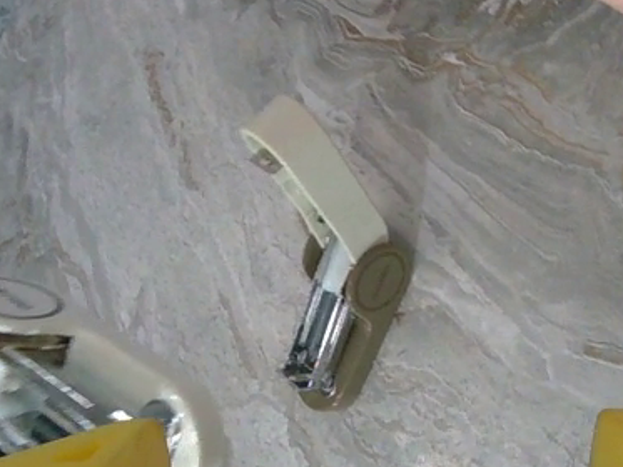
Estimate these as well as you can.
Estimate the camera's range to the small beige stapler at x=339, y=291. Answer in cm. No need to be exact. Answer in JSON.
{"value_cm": 21}

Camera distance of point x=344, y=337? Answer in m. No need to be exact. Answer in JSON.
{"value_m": 0.22}

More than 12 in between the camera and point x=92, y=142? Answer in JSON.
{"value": true}

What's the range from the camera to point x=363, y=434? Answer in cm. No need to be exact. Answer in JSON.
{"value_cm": 22}

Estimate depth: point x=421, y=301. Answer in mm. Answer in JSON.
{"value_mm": 213}

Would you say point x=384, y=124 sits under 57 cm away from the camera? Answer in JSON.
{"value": true}

